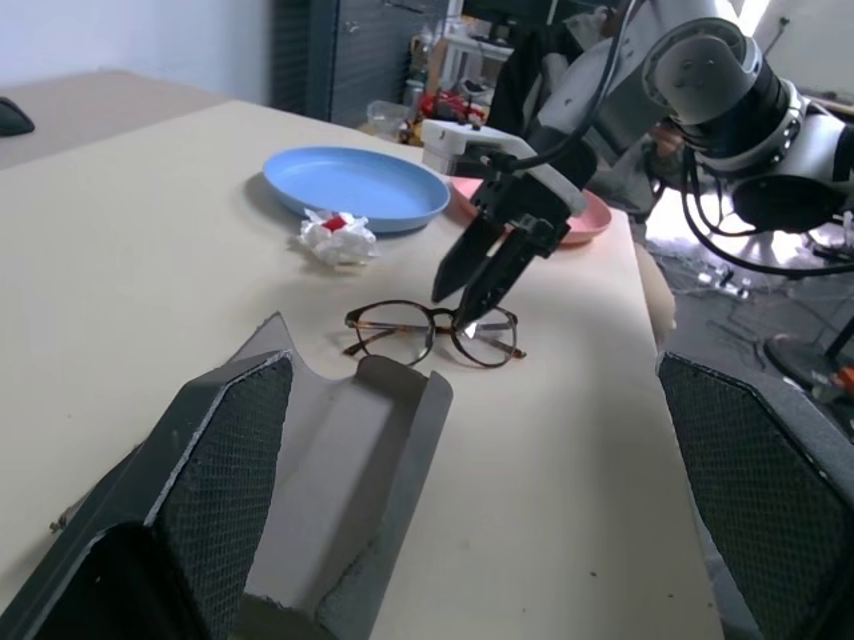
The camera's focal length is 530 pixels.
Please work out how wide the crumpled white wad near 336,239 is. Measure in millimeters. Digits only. 44
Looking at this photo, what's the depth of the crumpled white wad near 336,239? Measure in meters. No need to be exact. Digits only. 0.41
